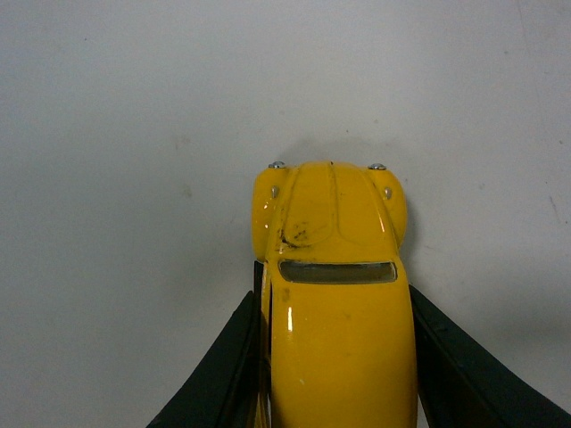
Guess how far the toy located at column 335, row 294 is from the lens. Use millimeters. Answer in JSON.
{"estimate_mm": 84}

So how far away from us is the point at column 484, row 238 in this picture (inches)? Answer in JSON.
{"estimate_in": 5.0}

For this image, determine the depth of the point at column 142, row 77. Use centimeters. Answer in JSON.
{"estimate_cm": 13.5}

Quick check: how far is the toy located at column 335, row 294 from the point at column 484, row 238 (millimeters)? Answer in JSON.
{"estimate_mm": 74}

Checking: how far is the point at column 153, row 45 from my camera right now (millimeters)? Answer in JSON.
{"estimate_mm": 139}

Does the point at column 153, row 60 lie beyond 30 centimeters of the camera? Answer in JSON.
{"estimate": false}

